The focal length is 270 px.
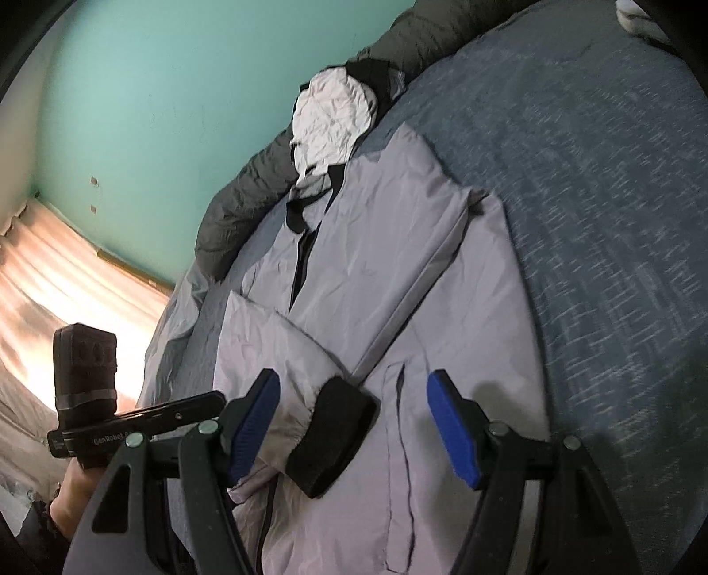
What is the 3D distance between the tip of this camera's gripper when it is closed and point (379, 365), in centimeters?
7.4

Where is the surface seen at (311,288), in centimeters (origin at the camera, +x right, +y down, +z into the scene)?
(-4.9, -1.7, 31.7)

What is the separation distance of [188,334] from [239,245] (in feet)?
1.546

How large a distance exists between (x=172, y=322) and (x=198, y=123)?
0.991 meters

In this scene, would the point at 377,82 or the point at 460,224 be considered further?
the point at 377,82

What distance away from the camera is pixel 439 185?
0.219 m

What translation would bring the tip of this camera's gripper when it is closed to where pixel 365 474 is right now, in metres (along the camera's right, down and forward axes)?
(0.007, 0.075, 0.022)

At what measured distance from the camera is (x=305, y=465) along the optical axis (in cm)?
17.6

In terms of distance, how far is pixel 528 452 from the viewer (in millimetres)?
62

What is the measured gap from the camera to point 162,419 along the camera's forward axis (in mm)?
134

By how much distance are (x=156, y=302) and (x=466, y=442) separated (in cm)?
198.9

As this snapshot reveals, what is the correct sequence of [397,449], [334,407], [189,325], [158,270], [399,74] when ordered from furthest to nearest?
[158,270], [189,325], [399,74], [334,407], [397,449]

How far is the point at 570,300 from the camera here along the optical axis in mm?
114

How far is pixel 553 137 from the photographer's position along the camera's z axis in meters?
0.155

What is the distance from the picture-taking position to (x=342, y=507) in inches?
5.77

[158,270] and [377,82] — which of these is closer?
[377,82]

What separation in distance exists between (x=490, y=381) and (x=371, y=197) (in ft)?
0.870

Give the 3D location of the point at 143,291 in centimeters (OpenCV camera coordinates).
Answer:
(-145.8, -8.2, 146.4)

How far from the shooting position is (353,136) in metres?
0.566

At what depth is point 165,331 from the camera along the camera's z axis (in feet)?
3.858

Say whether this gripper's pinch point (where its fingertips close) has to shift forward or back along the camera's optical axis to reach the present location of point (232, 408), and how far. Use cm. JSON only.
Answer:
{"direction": "back", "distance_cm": 4.3}

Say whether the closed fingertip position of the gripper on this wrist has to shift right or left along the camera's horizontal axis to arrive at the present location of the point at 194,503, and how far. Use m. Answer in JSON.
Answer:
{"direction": "left", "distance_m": 0.039}

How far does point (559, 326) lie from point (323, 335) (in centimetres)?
19.8

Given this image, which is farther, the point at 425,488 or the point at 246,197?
the point at 246,197

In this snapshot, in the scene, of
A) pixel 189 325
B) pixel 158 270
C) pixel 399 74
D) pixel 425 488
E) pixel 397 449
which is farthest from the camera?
pixel 158 270

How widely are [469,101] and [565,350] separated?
375mm

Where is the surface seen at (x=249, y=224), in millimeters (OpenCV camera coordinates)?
(-383, -293, 920)
